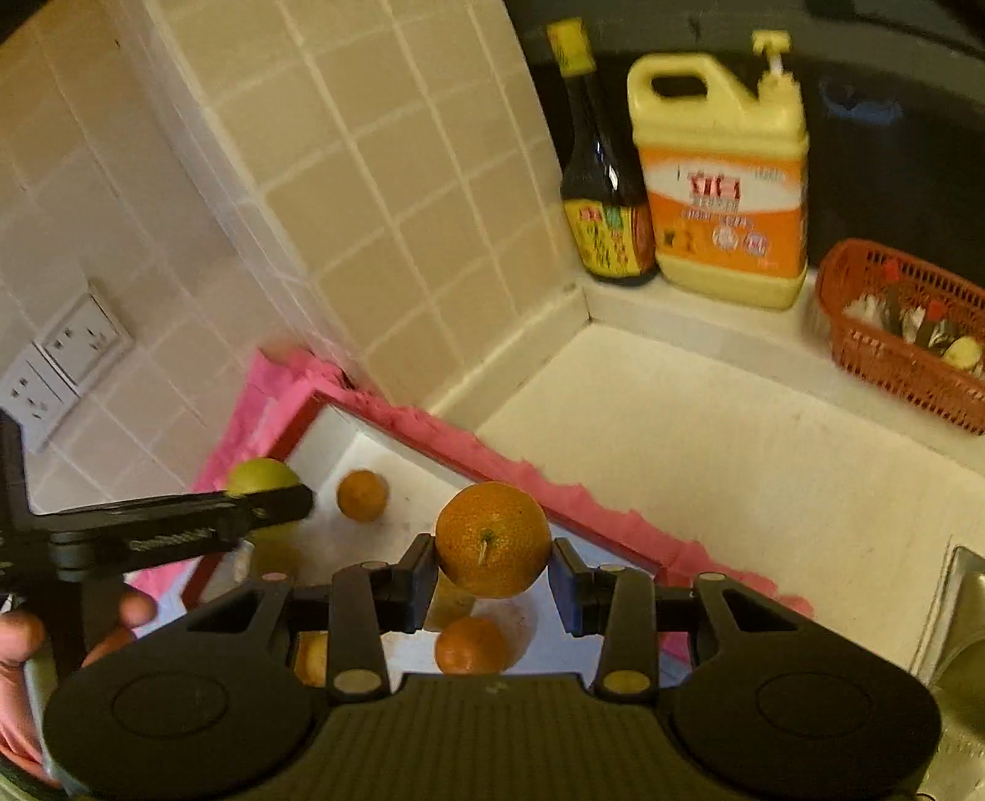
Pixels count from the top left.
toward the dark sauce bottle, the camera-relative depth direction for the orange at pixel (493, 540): farther
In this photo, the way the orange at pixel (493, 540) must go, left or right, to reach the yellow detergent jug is right.
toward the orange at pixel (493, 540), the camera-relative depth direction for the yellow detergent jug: closer
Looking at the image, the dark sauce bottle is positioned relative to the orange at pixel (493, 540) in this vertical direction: up.
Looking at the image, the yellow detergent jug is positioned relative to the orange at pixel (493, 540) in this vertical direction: up.
